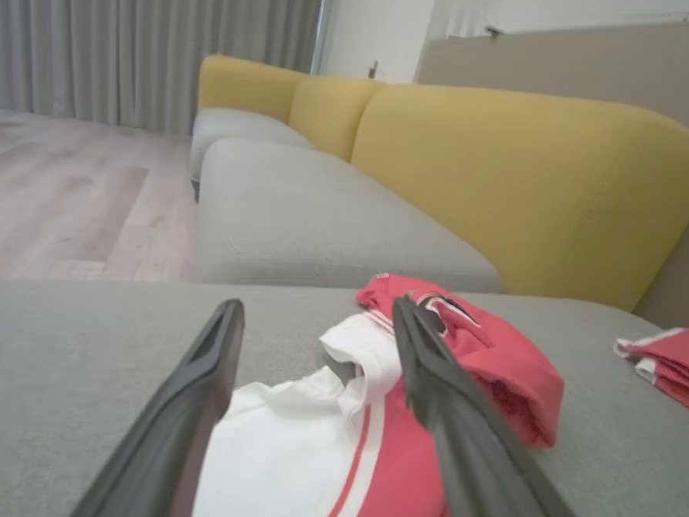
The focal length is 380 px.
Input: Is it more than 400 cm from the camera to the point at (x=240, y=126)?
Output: No.
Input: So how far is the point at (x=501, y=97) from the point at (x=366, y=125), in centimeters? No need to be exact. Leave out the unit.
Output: 67
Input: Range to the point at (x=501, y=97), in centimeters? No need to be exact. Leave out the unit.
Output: 96
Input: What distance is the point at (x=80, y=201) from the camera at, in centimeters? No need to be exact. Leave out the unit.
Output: 142
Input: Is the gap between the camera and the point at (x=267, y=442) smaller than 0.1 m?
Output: No.
